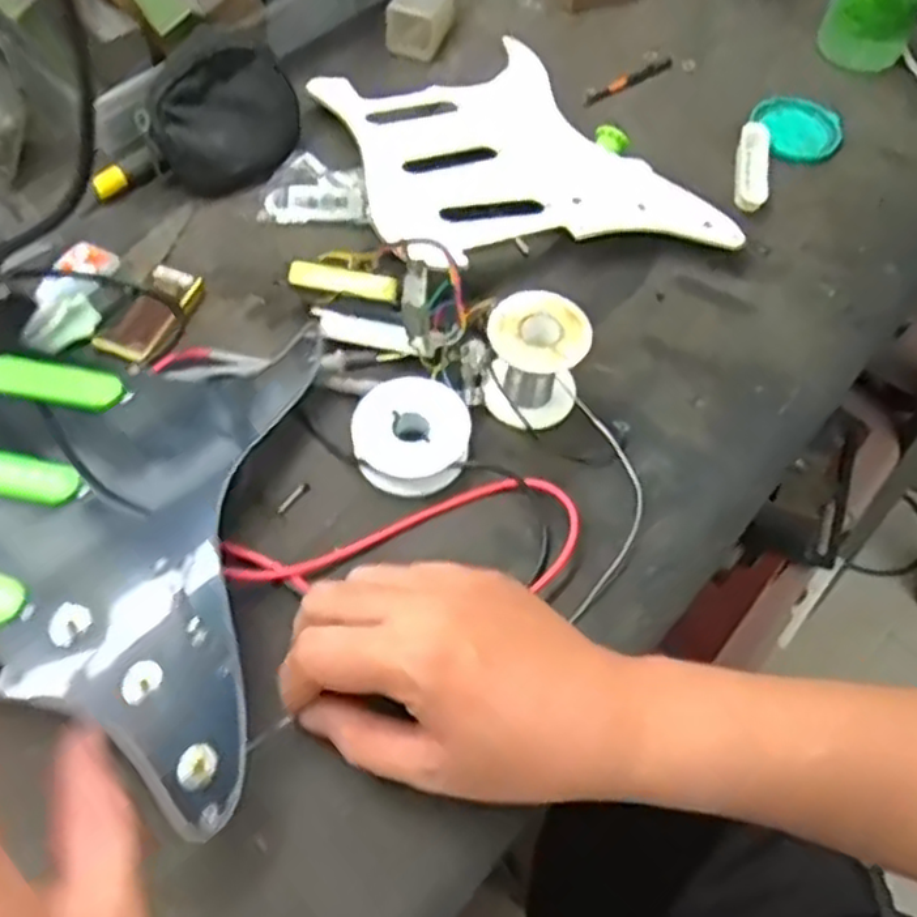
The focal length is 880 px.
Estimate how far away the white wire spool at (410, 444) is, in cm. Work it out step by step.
Endpoints: (410, 376), (410, 498)
Actual span ≈ 6.6 cm
Apparent span = 498 - 376 = 122 px
Depth = focal length × actual span / apparent span = 880 × 6.6 / 122 = 47.6 cm
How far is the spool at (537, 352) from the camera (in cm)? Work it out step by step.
Endpoints: (537, 290), (538, 431)
Actual span ≈ 7.7 cm
Apparent span = √((538 - 537)² + (431 - 290)²) = 141 px
Depth = focal length × actual span / apparent span = 880 × 7.7 / 141 = 48.1 cm
